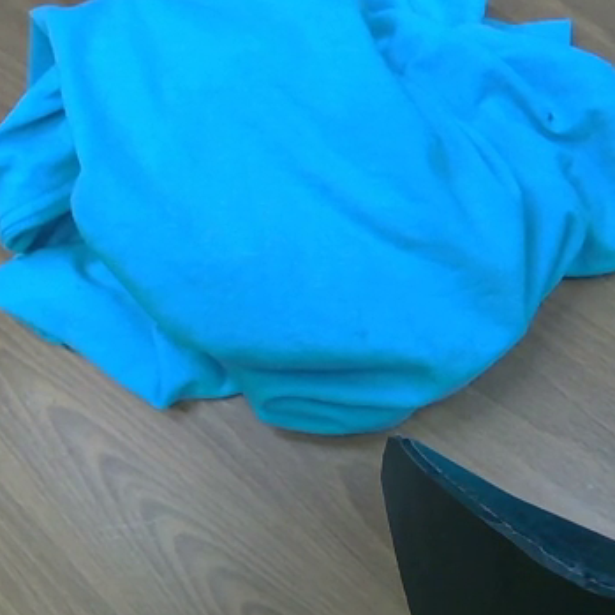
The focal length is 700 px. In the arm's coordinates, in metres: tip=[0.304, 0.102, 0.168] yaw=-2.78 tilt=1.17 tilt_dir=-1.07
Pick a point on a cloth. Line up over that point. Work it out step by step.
Cloth: at (302, 185)
Where the gripper would land: (305, 505)
Error right in the image: about 0.018 m
Error up in the image: about 0.100 m
Image right, in the arm's axes = (cos(yaw), sin(yaw)) = (cos(-2.78), sin(-2.78)) = (-0.935, -0.354)
Image up, in the arm's axes = (-sin(yaw), cos(yaw)) = (0.354, -0.935)
Move = error right * image right + error up * image up = 0.018 * (-0.935, -0.354) + 0.100 * (0.354, -0.935) = (0.019, -0.100) m
New position = tip + move = (0.304, 0.102) + (0.019, -0.100) = (0.323, 0.002) m
Distance to move = sqrt(0.019^2 + (-0.100)^2) = 0.102 m
Already lined up (within 0.02 m)? 0.102 >= 0.02, so no
